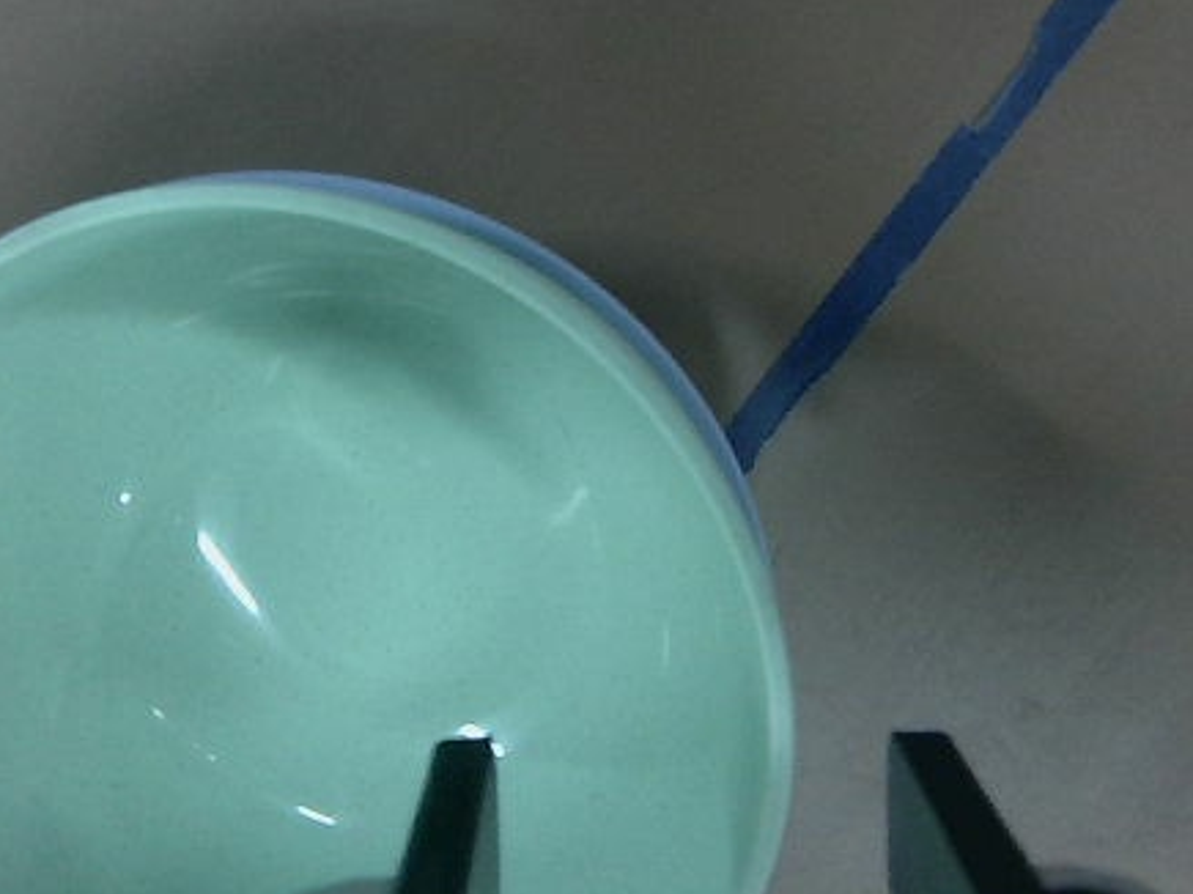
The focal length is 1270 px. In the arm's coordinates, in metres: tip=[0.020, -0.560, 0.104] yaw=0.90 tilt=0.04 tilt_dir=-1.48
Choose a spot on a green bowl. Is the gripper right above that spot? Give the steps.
Green bowl: pixel (239, 489)
Going straight down, the gripper lands at: (677, 642)
Error right in the picture: about -0.086 m
Error up in the picture: about 0.018 m
Picture right, in the arm's axes = (cos(yaw), sin(yaw)) = (cos(0.90), sin(0.90)) = (0.622, 0.783)
Picture up, in the arm's axes = (-sin(yaw), cos(yaw)) = (-0.783, 0.622)
Move = error right * picture right + error up * picture up = -0.086 * (0.622, 0.783) + 0.018 * (-0.783, 0.622) = (-0.068, -0.056) m
Goal = tip + move = (0.020, -0.560) + (-0.068, -0.056) = (-0.048, -0.616) m
Length of the move = sqrt((-0.068)^2 + (-0.056)^2) = 0.088 m
Lined up (within 0.02 m)? 0.088 >= 0.02, so no
